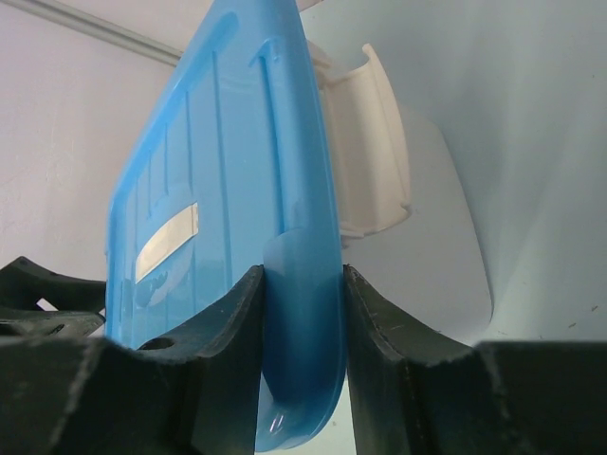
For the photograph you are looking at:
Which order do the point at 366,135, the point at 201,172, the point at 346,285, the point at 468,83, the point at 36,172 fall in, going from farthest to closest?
the point at 36,172 → the point at 468,83 → the point at 201,172 → the point at 366,135 → the point at 346,285

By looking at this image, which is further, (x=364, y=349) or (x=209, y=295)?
(x=209, y=295)

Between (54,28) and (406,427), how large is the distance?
0.877 meters

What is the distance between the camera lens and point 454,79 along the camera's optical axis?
0.297 m

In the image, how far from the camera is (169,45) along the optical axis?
753mm

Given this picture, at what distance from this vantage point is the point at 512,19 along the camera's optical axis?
265 mm

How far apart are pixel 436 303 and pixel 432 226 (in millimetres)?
51

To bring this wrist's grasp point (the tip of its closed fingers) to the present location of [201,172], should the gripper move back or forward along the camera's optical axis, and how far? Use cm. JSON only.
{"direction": "forward", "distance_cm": 6.0}

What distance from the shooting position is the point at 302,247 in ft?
0.428

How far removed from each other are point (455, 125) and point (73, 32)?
0.743 m

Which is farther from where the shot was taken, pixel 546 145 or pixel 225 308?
pixel 546 145

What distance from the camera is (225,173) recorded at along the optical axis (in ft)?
0.606

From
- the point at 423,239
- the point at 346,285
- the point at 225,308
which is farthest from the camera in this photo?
the point at 423,239

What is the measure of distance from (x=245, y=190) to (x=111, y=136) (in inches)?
28.53

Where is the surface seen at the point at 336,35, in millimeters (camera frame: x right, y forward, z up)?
(33, 424, 224)

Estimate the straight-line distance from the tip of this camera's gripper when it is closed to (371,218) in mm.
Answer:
40

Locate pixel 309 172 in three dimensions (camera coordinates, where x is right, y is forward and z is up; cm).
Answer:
(0.1, 13.7, 2.1)

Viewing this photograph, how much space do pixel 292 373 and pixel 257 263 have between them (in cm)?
4.6

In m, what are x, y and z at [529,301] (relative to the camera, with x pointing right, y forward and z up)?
(0.143, 0.237, -0.046)

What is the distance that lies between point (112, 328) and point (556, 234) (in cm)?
36.7

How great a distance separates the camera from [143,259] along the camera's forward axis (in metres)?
0.284

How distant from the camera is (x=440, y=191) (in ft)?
0.870

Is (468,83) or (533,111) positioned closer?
(533,111)

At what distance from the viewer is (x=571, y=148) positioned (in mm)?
228

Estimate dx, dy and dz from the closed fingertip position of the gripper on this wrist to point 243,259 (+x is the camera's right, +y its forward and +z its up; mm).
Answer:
(-27, 11, 4)

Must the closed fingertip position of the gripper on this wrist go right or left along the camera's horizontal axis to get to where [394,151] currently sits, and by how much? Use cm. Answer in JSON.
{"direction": "right", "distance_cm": 3.9}

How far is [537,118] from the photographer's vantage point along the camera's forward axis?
24.5 centimetres
